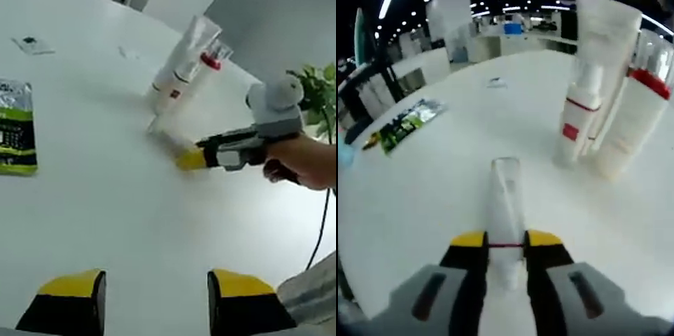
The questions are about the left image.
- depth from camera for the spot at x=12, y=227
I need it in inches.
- Approximately 7.3 inches.
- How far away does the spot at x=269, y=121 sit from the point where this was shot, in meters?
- About 0.297 meters.
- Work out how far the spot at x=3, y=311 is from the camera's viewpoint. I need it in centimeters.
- It's about 13.9 centimeters away.
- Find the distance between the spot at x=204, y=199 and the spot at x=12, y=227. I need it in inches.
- Just about 10.1 inches.
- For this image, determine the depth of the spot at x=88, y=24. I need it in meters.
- About 0.566 meters from the camera.
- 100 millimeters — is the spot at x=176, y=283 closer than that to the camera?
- no
